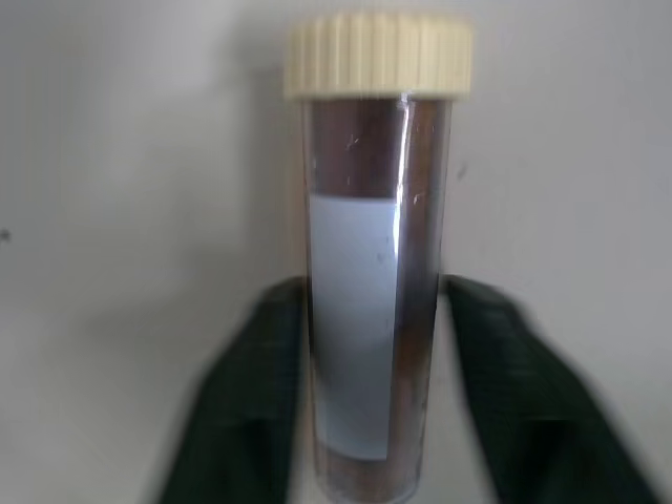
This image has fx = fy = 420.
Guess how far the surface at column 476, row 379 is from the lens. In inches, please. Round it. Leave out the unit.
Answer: 3
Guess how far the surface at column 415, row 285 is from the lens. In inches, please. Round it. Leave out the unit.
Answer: 3
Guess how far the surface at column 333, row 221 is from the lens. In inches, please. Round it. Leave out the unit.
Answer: 3
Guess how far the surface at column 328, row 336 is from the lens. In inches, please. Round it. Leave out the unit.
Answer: 3
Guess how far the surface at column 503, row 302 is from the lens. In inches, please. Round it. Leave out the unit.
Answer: 3
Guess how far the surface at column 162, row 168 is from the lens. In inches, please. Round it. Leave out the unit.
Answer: 4
